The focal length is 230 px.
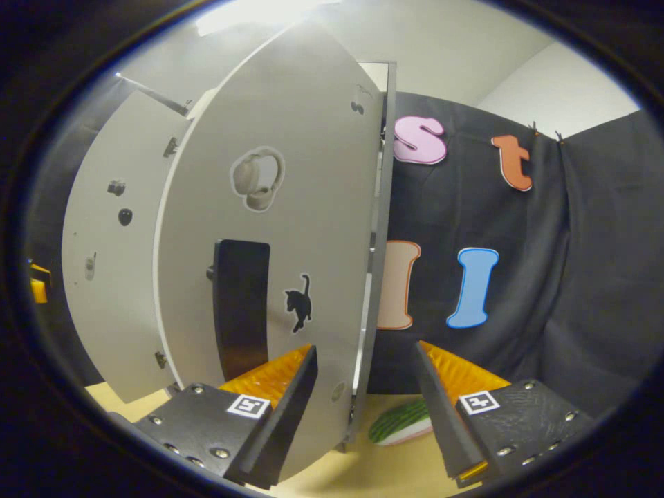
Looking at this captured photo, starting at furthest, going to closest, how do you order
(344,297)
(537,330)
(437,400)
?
(537,330) > (344,297) > (437,400)

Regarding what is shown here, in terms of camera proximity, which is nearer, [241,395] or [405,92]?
[241,395]

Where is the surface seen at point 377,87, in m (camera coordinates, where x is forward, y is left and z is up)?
(0.307, -0.071, 0.347)

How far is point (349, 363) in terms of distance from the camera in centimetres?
29.4

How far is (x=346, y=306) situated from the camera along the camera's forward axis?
276mm

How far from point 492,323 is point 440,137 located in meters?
0.79

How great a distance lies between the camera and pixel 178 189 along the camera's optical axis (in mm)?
109

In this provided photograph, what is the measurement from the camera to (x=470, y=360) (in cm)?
61.6

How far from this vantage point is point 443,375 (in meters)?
0.08

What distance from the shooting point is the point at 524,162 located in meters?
0.55

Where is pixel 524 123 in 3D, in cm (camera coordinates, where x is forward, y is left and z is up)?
(75.7, -114.7, 92.4)

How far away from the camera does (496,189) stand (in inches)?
23.01

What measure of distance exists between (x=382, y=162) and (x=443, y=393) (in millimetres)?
323

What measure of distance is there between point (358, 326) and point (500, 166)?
78.0 centimetres

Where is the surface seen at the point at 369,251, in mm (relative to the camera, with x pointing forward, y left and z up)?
(303, -52, -4)

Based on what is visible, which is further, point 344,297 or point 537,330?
point 537,330

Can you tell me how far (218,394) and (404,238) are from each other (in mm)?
659

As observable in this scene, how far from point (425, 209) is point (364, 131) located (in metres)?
0.44

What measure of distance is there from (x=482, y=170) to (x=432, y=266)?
42.9 cm

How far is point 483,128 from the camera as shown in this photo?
1.925ft

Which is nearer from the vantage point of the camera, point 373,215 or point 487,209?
point 373,215

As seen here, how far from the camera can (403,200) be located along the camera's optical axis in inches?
25.65

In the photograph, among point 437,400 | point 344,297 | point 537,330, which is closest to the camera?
point 437,400
